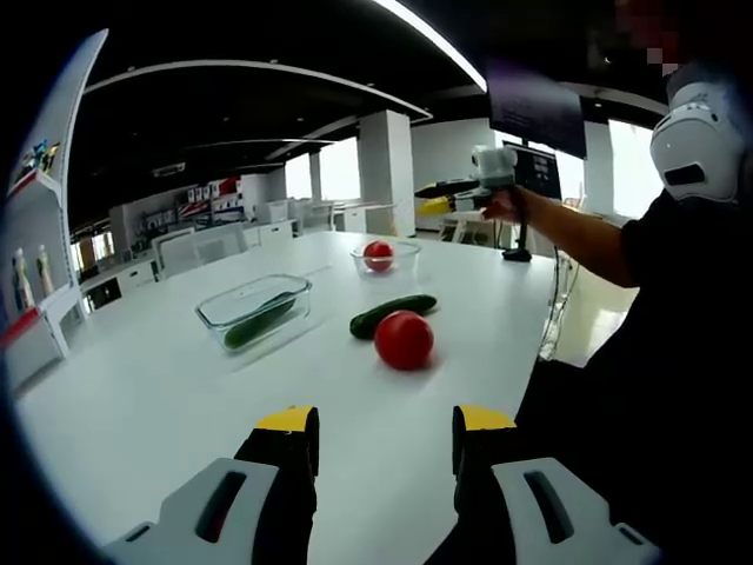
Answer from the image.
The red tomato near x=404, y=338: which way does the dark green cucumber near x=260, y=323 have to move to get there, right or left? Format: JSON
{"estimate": "right"}
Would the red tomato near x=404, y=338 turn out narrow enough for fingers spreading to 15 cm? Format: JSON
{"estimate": true}
